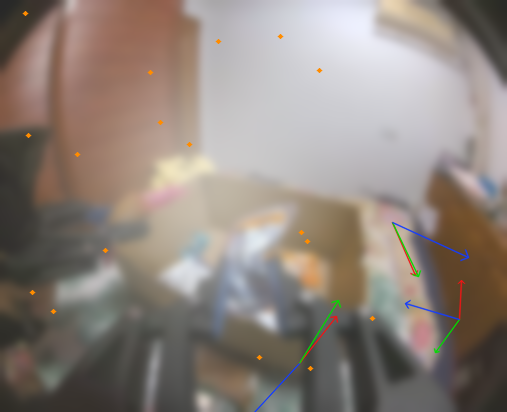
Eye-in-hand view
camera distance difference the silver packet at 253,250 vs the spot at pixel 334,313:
0.059 m.
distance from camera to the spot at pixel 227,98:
1.790 m.
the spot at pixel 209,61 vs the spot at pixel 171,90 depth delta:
0.710 m.
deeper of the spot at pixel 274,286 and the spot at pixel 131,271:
The spot at pixel 131,271.
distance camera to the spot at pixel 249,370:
0.166 m.
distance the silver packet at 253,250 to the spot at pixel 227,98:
2.056 m.
